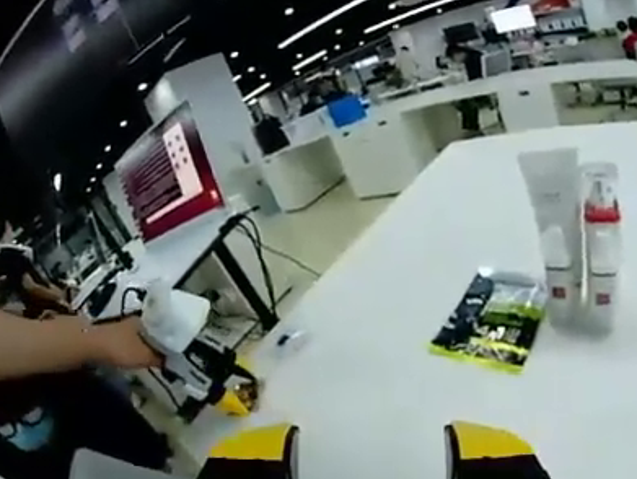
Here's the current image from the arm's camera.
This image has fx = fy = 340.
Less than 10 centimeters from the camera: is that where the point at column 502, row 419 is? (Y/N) N
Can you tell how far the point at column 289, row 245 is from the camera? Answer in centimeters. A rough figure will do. Estimated at 321 centimeters.
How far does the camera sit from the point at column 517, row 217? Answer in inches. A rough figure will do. 21 inches.
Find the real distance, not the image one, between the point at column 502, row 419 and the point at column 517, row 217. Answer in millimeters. 394 millimeters or so.
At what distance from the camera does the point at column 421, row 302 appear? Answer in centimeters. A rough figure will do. It's about 46 centimeters away.
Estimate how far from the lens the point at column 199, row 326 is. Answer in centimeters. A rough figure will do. Roughly 37 centimeters from the viewpoint.
